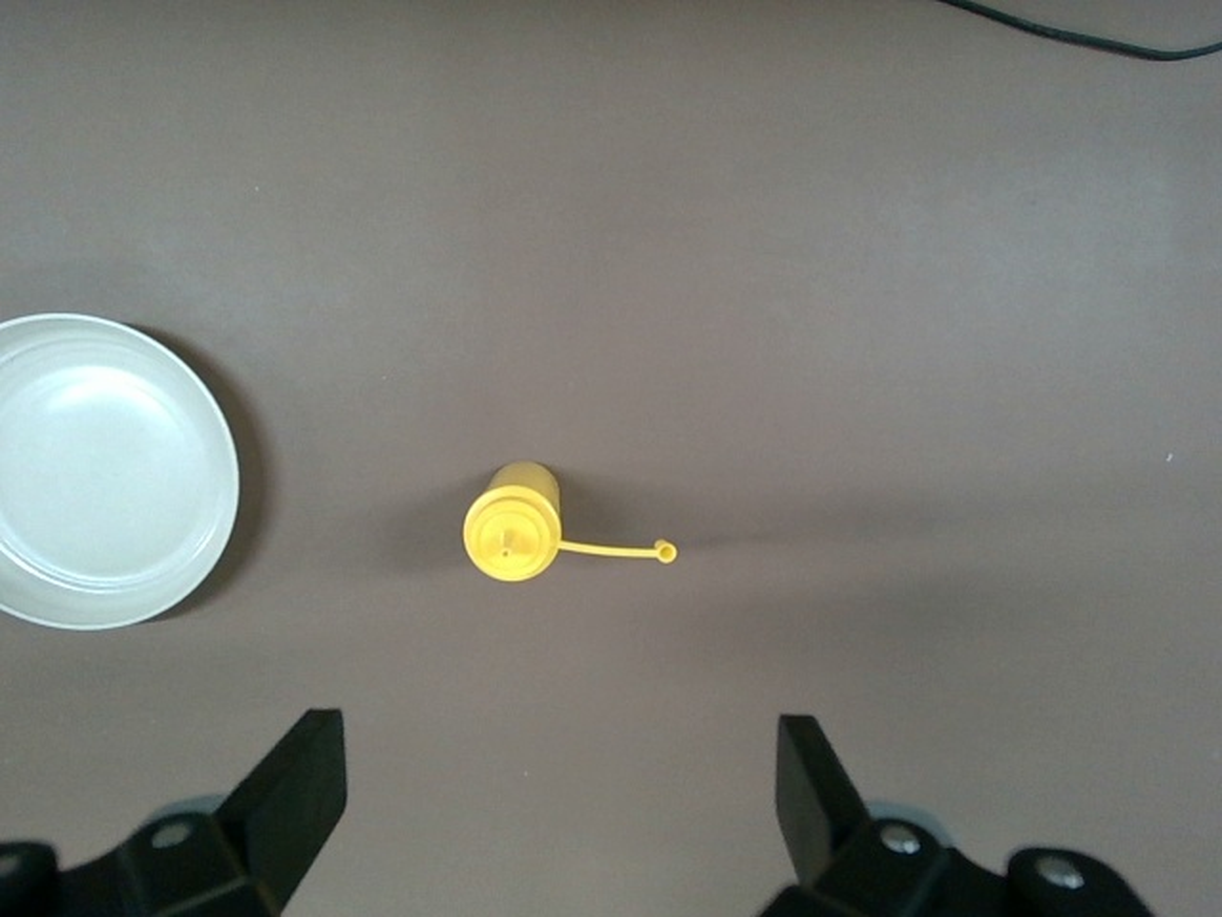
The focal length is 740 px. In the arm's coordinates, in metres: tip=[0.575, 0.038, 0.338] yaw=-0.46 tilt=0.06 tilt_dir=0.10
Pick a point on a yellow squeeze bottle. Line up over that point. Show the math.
Yellow squeeze bottle: at (510, 530)
Spot straight below the gripper: (570, 547)
Offset right in the image ≈ -0.028 m
Offset up in the image ≈ 0.012 m
Image right, in the arm's axes = (cos(yaw), sin(yaw)) = (cos(-0.46), sin(-0.46)) = (0.896, -0.444)
Image up, in the arm's axes = (-sin(yaw), cos(yaw)) = (0.444, 0.896)
Move = offset right × image right + offset up × image up = -0.028 × (0.896, -0.444) + 0.012 × (0.444, 0.896) = (-0.020, 0.023) m
Goal = tip + move = (0.575, 0.038) + (-0.020, 0.023) = (0.555, 0.061) m
Distance to move = √((-0.020)² + 0.023²) = 0.030 m
Lined up to begin with (within 0.02 m)? 0.030 ≥ 0.02, so no
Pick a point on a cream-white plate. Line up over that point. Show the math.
Cream-white plate: at (117, 444)
Spot straight below the gripper: (570, 547)
Offset right in the image ≈ -0.292 m
Offset up in the image ≈ 0.048 m
Image right, in the arm's axes = (cos(yaw), sin(yaw)) = (cos(-0.46), sin(-0.46)) = (0.896, -0.444)
Image up, in the arm's axes = (-sin(yaw), cos(yaw)) = (0.444, 0.896)
Move = offset right × image right + offset up × image up = -0.292 × (0.896, -0.444) + 0.048 × (0.444, 0.896) = (-0.240, 0.173) m
Goal = tip + move = (0.575, 0.038) + (-0.240, 0.173) = (0.335, 0.211) m
Distance to move = √((-0.240)² + 0.173²) = 0.296 m
Lined up to begin with (within 0.02 m)? 0.296 ≥ 0.02, so no
